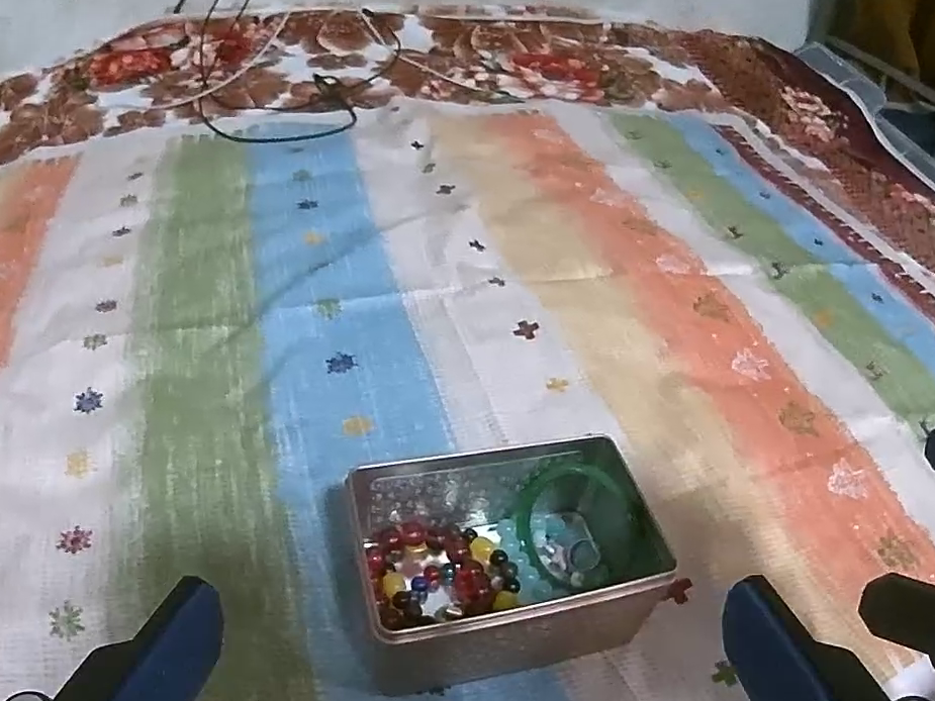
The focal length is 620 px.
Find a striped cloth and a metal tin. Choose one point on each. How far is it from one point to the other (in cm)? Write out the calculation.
Striped cloth: at (219, 310), depth ≈ 45.9 cm
Metal tin: at (512, 638), depth ≈ 26.3 cm
Difference across the image ≈ 28.3 cm
Depth difference = 45.9 − 26.3 = 19.6 cm
Total distance = √(difference across the image² + depth difference²) = √(28.3² + 19.6²) = 34.4 cm
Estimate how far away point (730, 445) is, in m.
0.418
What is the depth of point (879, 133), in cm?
98.5
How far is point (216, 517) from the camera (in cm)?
33.1
